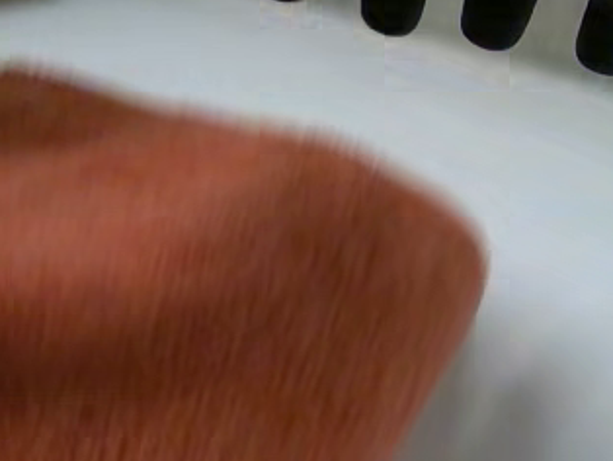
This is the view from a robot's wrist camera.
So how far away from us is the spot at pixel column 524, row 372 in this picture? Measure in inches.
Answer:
9.3 inches
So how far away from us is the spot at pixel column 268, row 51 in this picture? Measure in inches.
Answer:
23.9 inches
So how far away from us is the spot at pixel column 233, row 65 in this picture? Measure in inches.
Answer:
22.2 inches
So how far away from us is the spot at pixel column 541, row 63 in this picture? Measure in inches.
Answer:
25.0 inches
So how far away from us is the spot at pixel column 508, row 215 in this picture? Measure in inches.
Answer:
14.0 inches
